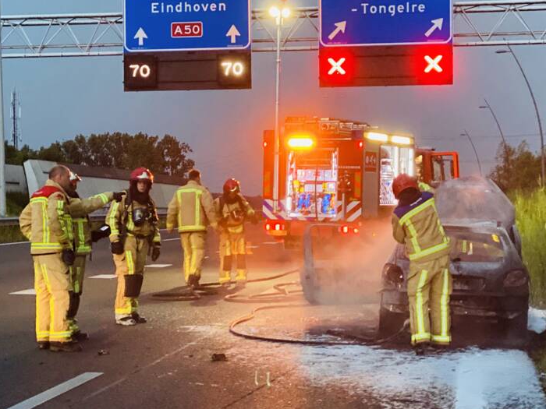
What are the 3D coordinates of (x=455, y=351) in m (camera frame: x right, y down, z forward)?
(1.71, 1.38, 8.64)

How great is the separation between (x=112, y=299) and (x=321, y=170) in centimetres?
744

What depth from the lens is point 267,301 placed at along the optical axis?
12.9 meters

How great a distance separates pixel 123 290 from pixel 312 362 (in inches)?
133

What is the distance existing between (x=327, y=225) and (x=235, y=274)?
3045 mm

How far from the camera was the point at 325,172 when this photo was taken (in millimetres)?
19701

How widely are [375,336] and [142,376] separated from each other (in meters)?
2.77

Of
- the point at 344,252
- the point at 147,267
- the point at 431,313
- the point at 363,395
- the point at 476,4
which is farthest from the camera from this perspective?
the point at 476,4

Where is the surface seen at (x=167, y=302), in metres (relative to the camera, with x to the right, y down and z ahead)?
(-1.48, 1.38, 13.01)

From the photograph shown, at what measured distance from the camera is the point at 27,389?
283 inches

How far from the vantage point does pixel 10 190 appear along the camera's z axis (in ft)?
180

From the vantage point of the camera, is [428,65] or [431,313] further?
[428,65]

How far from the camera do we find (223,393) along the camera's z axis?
6998mm

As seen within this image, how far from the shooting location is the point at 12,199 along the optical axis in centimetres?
5322

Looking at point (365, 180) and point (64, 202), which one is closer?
point (64, 202)

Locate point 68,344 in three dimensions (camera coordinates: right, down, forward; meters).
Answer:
(-1.97, 1.35, 8.94)

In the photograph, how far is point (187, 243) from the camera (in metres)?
14.1

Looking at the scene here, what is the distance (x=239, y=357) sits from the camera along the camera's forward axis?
8.45 metres

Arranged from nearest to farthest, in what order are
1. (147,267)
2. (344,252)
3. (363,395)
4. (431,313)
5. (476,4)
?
(363,395)
(431,313)
(344,252)
(147,267)
(476,4)

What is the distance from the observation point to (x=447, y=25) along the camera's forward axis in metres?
20.6

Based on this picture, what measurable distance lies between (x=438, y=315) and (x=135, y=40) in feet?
50.5

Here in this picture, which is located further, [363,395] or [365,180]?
[365,180]

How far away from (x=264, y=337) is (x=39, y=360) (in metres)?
2.27
